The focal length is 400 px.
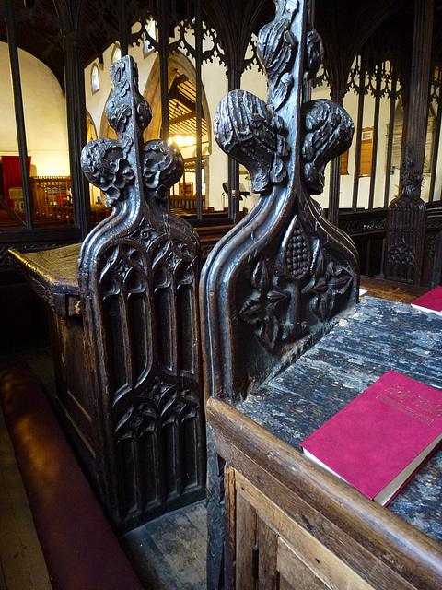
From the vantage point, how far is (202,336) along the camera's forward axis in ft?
3.02

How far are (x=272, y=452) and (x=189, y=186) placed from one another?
12.9 meters

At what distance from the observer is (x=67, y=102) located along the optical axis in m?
3.77

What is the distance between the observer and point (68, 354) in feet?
7.57

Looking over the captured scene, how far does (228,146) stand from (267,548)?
821 millimetres

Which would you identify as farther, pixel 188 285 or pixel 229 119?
pixel 188 285

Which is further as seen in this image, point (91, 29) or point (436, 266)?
point (436, 266)

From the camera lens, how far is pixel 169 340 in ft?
5.97

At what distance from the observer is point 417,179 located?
12.9 feet

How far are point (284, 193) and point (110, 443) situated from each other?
53.2 inches

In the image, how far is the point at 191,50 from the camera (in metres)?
4.33

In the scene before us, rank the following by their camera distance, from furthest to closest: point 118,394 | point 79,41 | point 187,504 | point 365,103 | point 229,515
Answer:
1. point 365,103
2. point 79,41
3. point 187,504
4. point 118,394
5. point 229,515

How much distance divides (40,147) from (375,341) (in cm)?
1680

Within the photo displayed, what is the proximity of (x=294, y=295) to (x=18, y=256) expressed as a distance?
180 cm

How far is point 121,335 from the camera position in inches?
65.7

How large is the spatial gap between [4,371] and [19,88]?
2379 millimetres

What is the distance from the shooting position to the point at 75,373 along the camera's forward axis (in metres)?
2.25

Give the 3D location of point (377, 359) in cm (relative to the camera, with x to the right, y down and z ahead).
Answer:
(37, 15, 94)

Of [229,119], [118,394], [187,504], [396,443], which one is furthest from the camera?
[187,504]

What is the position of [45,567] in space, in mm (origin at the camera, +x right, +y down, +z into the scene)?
(-702, 1089, 1597)

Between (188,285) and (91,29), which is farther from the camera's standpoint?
(91,29)

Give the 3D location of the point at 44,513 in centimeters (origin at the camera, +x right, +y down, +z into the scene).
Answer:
(-75, 92, 169)

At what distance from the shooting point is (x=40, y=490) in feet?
5.95
